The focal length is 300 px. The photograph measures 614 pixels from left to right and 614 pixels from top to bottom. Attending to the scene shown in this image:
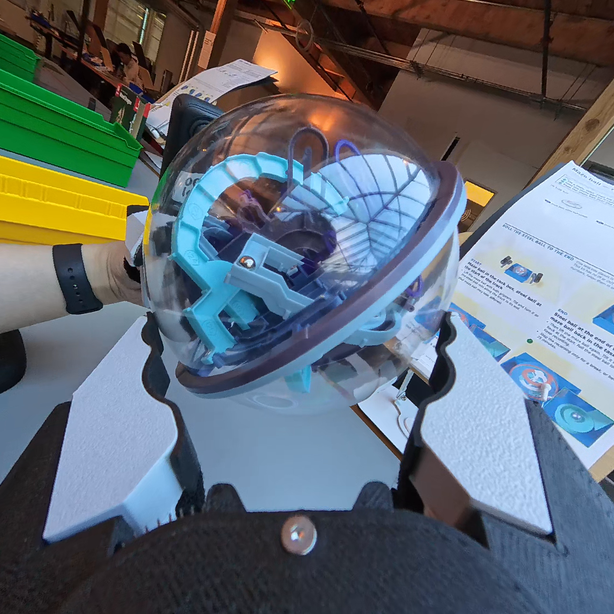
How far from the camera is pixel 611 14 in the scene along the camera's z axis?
9.698 ft

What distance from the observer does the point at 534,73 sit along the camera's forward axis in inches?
147.25

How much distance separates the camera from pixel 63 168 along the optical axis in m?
0.637

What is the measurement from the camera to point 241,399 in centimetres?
11.5

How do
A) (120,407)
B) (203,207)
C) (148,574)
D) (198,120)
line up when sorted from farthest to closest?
(198,120), (203,207), (120,407), (148,574)

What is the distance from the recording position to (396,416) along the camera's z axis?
21.89 inches

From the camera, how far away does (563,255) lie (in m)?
0.430

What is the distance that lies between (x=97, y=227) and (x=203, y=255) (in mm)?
587

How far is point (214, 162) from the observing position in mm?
117

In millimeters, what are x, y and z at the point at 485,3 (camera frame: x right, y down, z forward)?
(2005, -3387, 3641)

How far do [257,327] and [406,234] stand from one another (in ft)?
0.192

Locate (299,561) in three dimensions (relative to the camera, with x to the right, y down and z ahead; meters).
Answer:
(-0.001, 0.040, 0.045)

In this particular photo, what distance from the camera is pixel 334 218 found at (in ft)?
0.344

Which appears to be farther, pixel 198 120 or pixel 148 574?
pixel 198 120

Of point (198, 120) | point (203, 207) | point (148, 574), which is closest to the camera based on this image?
point (148, 574)

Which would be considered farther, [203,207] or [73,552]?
[203,207]

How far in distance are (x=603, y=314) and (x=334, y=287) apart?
0.470 m

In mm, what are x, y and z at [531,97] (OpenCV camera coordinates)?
(2512, -2326, 3562)

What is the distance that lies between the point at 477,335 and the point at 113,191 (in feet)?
2.185

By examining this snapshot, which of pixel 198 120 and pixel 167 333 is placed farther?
pixel 198 120

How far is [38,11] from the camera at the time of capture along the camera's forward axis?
4.817 m

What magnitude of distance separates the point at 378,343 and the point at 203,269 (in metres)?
0.066
